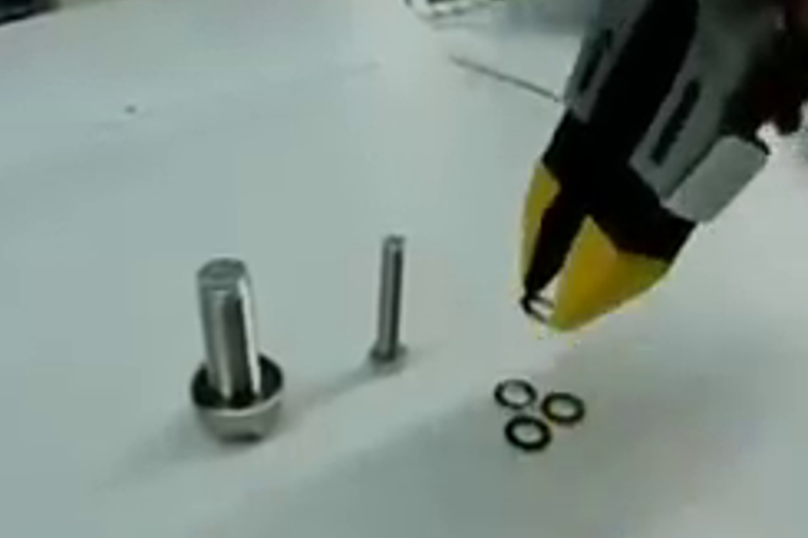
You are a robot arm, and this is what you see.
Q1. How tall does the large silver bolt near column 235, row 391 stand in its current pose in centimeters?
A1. 6.7 cm

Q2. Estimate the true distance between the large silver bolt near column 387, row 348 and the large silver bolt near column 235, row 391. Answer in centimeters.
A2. 7.2 cm

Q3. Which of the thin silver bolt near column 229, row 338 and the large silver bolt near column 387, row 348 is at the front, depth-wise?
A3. the thin silver bolt

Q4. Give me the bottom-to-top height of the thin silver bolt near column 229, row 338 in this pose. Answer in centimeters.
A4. 6.7 cm

